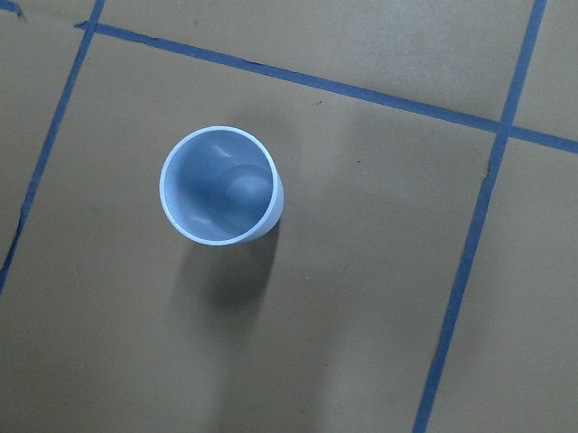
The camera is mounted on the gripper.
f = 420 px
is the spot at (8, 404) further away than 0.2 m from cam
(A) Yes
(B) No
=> (A) Yes
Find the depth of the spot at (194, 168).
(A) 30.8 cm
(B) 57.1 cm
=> (A) 30.8 cm
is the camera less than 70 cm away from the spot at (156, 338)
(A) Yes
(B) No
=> (A) Yes
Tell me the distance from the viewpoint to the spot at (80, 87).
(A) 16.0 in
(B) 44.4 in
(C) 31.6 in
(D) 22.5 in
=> (A) 16.0 in
